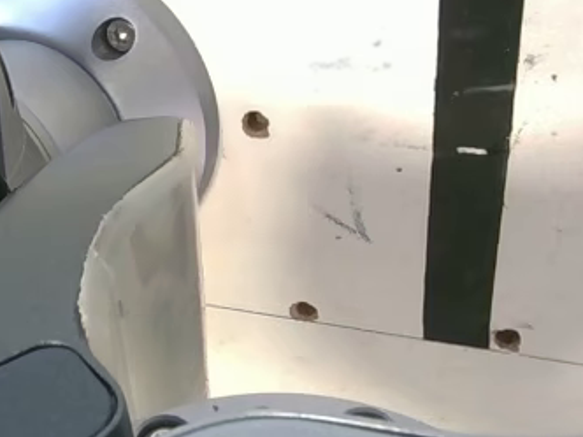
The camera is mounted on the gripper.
[request] Is distance camera to the thin black strip at (483, 83) smaller than 9 cm? True or false?
[reply] False
[request] Work out how far the spot at (582, 78) is from the camera's viewpoint. Measure in centimetres.
[reply] 18.6
[request] What is the distance between the camera and the spot at (276, 216)? Measure in centimetres.
[reply] 22.8
[request] Compare the depth of the spot at (311, 281) and the spot at (115, 18); which is closer to the camera?
[reply] spot at (115, 18)
[request] Need the farther of the spot at (506, 343) and the spot at (7, 58) from the camera.
[reply] spot at (506, 343)
[request] dist the thin black strip at (483, 83) to the spot at (582, 78)? Measure in centimetres.
[reply] 2.3
[request] In this image, is the spot at (531, 244) over 10 cm away from the camera? True or false?
[reply] True
